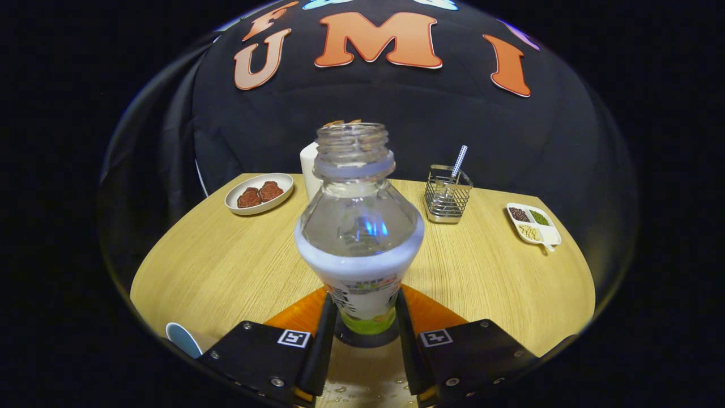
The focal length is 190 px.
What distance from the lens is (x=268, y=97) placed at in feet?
1.404

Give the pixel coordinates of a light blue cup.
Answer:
(182, 339)

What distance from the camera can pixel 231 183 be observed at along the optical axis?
547 mm

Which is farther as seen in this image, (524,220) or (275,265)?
(524,220)

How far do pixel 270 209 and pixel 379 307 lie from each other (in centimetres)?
37.1

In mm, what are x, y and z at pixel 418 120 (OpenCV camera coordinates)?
(129, -266, 409)

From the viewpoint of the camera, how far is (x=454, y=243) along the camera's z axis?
0.289m

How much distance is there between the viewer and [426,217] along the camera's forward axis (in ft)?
1.171

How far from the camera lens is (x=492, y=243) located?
277 millimetres

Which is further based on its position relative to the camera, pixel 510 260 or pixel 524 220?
pixel 524 220

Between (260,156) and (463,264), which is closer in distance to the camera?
(463,264)

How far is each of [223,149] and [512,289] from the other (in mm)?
1057

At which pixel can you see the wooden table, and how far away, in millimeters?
(226, 266), 239 millimeters

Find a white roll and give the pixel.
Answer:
(308, 168)

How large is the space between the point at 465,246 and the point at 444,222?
74mm

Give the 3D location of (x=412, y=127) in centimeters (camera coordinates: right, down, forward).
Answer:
(11.3, -24.9, 42.5)

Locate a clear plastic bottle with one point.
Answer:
(358, 226)

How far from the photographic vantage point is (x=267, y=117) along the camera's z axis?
48.1 cm

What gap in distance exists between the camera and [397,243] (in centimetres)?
7.3

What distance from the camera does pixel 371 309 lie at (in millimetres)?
101

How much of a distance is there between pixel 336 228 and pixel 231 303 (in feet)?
0.853

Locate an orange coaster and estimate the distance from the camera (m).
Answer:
(302,314), 0.095 m

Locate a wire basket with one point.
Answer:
[447, 195]
